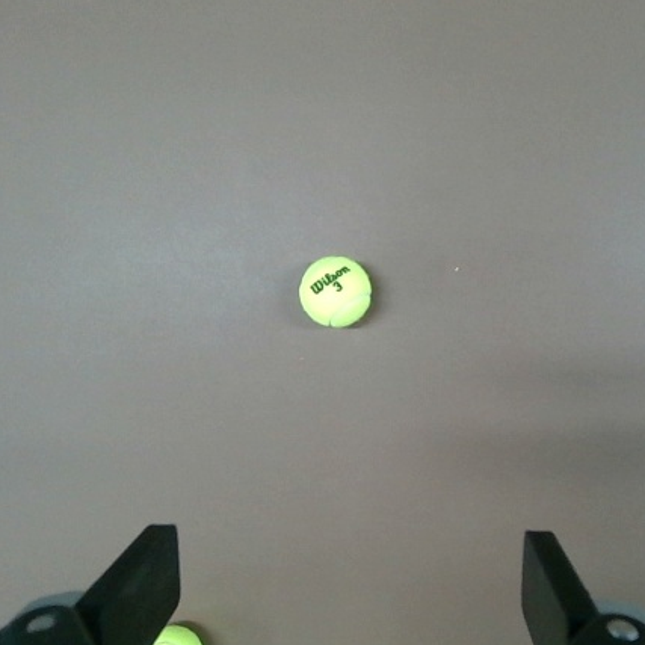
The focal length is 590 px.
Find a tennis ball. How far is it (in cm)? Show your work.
Pixel: (334, 286)
Opposite edges: (299, 291), (370, 291)
Size in pixels = 370 − 299 = 71 px
Real size ≈ 6.7 cm
Distance from the camera = focal length × real size ÷ size in pixels = 590 × 6.7 ÷ 71 = 55.7 cm
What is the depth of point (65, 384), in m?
0.619
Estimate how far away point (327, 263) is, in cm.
55.4
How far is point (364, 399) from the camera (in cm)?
61.0
